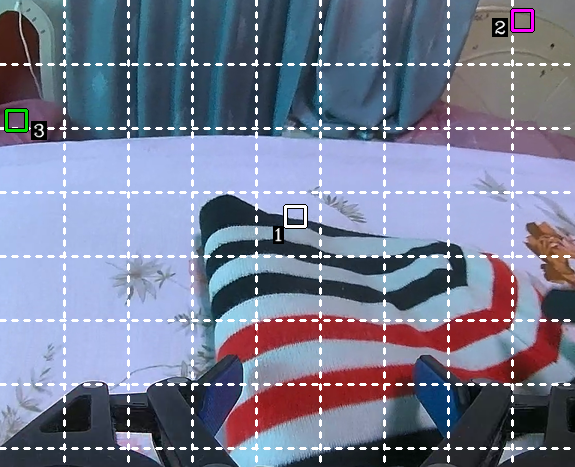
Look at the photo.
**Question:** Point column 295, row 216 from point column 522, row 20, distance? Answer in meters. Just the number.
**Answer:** 1.673

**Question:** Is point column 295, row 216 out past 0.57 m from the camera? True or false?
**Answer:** False

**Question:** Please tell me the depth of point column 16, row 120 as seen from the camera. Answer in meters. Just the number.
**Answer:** 1.090

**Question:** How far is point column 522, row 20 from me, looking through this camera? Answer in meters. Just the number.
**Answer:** 1.280

